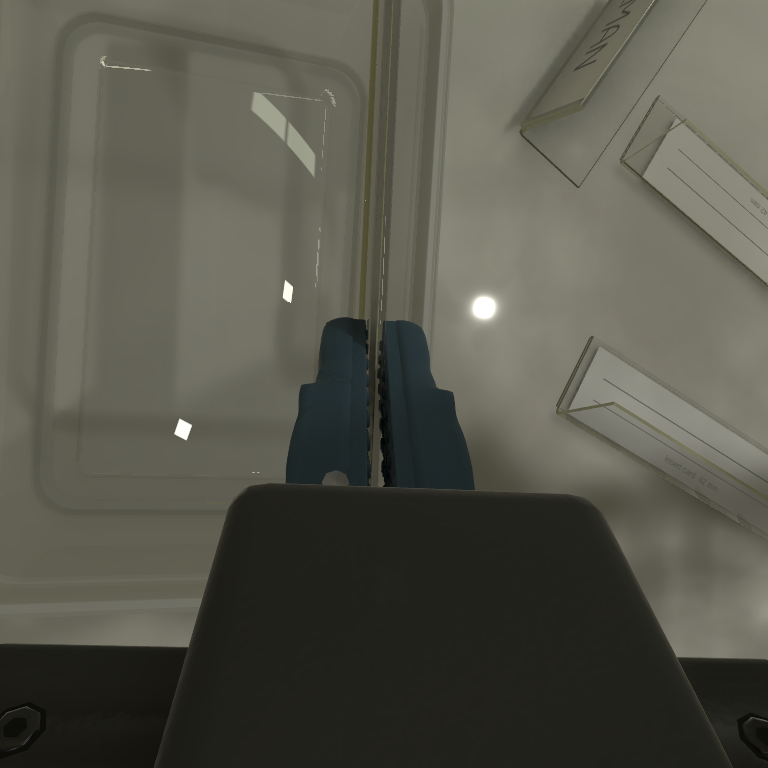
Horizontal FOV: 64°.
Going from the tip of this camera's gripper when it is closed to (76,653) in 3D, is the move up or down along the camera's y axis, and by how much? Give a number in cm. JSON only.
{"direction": "down", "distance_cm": 3.6}

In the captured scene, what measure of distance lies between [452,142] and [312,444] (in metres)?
0.25

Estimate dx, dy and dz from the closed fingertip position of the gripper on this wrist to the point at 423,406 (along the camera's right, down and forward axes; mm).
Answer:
(11, 15, -44)

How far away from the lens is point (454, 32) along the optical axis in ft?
1.04

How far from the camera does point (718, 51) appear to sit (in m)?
0.36

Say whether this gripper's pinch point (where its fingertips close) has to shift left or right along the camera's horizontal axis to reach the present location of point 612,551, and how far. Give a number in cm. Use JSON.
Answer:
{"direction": "right", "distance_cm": 2.0}

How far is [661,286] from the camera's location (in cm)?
35.4

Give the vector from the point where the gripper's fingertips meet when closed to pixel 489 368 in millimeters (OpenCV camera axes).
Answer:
(59, 2, 159)

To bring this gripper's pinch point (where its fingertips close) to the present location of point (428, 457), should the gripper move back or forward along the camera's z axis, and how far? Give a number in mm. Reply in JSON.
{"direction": "back", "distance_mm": 60}

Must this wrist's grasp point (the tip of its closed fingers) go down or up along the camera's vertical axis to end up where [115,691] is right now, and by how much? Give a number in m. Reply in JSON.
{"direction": "down", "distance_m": 0.038}

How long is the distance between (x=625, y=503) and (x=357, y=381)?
0.27 m

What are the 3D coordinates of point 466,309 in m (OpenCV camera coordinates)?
(0.043, -0.039, 0.323)

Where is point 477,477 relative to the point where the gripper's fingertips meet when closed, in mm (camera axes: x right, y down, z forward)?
(53, 60, 158)

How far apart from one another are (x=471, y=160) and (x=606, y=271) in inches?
3.88

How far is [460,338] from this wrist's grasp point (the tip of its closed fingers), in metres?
0.16

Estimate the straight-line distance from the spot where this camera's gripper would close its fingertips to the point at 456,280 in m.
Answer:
0.16

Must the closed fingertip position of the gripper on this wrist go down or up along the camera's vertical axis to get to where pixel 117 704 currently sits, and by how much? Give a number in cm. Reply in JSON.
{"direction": "down", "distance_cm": 3.9}

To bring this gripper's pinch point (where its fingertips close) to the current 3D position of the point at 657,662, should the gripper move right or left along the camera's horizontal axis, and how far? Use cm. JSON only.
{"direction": "right", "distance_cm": 2.0}

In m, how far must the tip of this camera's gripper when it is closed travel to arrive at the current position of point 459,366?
0.16

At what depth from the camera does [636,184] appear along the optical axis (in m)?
0.35
